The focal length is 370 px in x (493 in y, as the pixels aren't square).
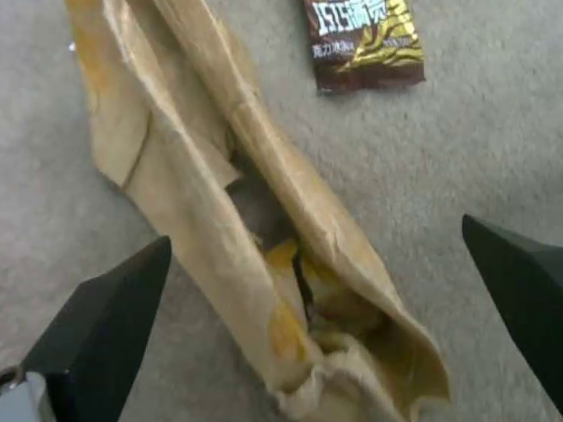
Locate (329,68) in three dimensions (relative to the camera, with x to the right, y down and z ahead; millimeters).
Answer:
(26, -58, 196)

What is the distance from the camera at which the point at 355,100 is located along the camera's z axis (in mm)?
203

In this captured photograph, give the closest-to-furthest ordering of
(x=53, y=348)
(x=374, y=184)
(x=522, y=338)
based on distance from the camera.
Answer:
(x=53, y=348) → (x=522, y=338) → (x=374, y=184)

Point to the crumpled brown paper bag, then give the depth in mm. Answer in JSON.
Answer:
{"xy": [228, 177], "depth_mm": 167}

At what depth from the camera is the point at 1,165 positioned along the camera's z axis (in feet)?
0.480

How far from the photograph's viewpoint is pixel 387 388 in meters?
0.108

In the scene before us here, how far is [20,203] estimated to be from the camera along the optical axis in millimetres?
146

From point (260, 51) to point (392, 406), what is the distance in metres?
0.140

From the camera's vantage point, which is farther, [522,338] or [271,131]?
[271,131]

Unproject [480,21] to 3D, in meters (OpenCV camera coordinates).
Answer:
(0.137, -0.098, 0.244)

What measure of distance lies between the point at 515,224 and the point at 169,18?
21.6cm

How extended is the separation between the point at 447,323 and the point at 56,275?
0.618ft

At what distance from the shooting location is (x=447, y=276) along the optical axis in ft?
0.666

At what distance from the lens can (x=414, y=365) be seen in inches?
4.43

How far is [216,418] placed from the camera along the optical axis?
15.6 centimetres

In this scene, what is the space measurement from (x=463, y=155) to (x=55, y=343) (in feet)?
0.716

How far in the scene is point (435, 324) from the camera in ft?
0.642

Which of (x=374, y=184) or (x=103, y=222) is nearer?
(x=103, y=222)
